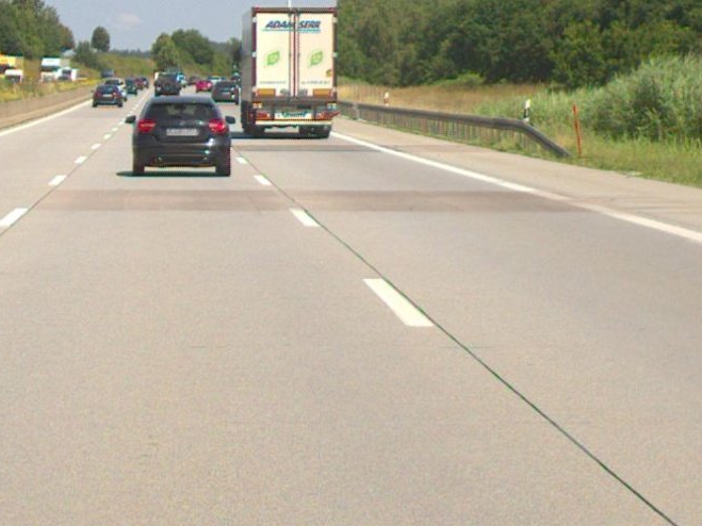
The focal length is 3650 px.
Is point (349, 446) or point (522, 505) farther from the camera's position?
point (349, 446)

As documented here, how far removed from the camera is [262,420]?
1685cm

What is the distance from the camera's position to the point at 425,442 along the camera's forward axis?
15920 millimetres

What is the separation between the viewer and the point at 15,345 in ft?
70.3

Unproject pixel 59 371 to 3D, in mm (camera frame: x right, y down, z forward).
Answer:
(-1559, 577, 19496)

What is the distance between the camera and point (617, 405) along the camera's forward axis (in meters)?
17.8

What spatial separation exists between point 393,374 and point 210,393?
5.50 ft

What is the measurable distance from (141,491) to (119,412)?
338cm

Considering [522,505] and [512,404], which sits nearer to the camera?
[522,505]

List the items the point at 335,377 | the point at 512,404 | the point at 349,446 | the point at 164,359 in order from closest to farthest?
1. the point at 349,446
2. the point at 512,404
3. the point at 335,377
4. the point at 164,359

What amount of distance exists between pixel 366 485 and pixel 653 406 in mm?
3809

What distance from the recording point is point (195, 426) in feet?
54.1

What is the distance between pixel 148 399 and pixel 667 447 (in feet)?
10.6

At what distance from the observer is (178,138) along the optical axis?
63171 mm

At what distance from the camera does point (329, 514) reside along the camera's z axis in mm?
13383

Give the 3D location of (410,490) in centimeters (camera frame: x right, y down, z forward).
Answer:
(23, 86, 1400)

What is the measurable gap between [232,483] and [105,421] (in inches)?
104

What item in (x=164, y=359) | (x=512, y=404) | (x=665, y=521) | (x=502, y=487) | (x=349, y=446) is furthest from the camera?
(x=164, y=359)

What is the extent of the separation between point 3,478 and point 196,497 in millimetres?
904

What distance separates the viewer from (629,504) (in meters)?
13.6

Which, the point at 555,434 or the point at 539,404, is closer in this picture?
the point at 555,434

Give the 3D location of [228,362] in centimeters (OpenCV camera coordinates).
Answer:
(-67, 55, 2006)

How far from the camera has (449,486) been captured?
14.2 m
